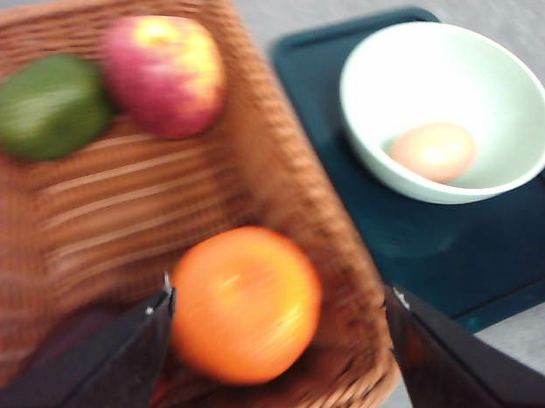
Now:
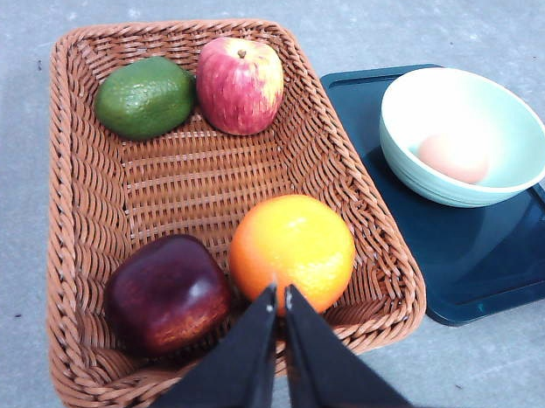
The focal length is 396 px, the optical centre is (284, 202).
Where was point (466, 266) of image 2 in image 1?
[455, 269]
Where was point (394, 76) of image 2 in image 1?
[366, 30]
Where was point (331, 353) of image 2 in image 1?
on the gripper
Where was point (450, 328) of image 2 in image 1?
hidden
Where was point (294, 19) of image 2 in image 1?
out of view
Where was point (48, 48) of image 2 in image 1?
out of view
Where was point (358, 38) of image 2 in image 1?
out of view
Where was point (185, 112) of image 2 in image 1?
[105, 118]
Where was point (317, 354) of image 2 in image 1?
on the gripper
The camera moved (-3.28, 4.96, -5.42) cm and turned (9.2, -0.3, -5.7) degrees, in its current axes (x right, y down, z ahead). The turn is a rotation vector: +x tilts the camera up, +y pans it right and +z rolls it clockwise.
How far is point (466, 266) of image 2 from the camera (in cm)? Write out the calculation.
Match in image 1: (455, 269)
Lens distortion: small
Without the rotation = (455, 269) rotated by (-9.2, 0.3, 5.7) degrees = (454, 355)
Shift in y = 355 - 266 = 89 px
Pixels from centre = 355 - 202 = 153 px
Depth = (focal length * move down - pixels from centre * move ahead) / shift = (396 * 4.96 - 153 * (-5.42)) / 89 = (1964.16 - (-829.26)) / 89 = 2793.42 / 89 = 31.4 cm
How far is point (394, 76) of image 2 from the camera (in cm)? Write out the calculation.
Match in image 1: (366, 30)
Lens distortion: small
Without the rotation = (366, 30) rotated by (-9.2, 0.3, 5.7) degrees = (377, 109)
Shift in y = 109 - 76 = 33 px
Pixels from centre = 109 - 202 = -93 px
Depth = (focal length * move down - pixels from centre * move ahead) / shift = (396 * 4.96 - (-93) * (-5.42)) / 33 = (1964.16 - 504.06) / 33 = 1460.1 / 33 = 44.2 cm
